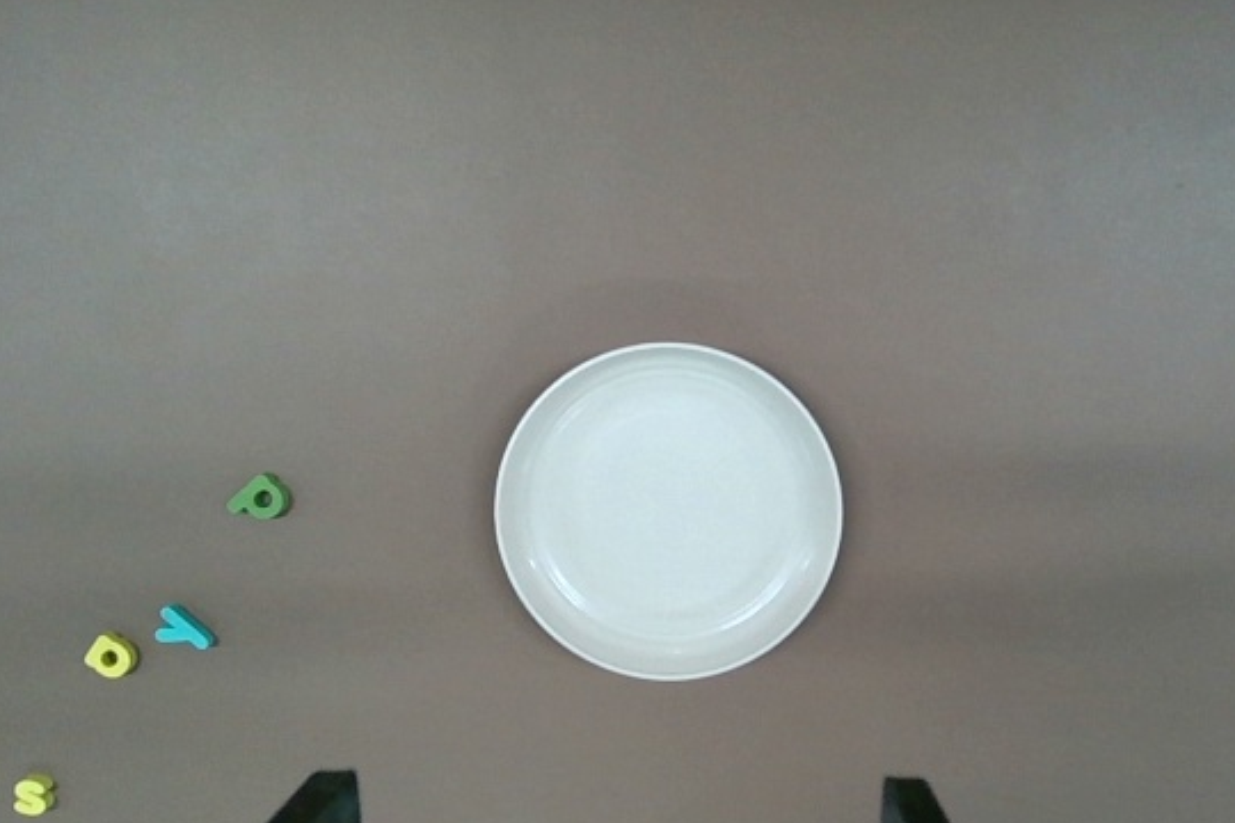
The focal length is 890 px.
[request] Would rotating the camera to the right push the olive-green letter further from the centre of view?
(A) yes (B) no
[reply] A
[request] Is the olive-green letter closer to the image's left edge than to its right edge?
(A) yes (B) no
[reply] A
